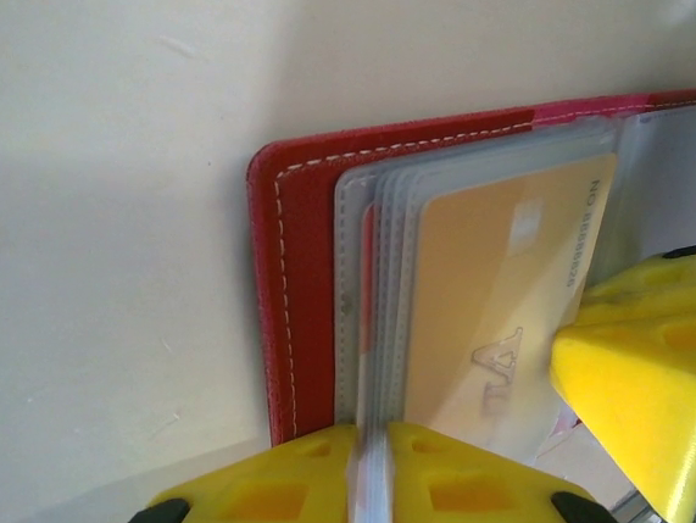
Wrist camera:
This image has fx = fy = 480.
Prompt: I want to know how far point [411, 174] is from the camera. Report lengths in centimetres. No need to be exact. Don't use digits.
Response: Seven centimetres

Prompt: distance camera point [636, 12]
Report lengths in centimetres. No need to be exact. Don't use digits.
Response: Ten centimetres

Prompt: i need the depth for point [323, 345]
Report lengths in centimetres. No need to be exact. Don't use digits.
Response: Eight centimetres

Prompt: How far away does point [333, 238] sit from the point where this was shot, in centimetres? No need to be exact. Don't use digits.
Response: Seven centimetres

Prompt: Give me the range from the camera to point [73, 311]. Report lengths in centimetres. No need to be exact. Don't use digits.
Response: Six centimetres

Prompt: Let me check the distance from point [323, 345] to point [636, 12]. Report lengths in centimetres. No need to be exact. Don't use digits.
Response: Ten centimetres

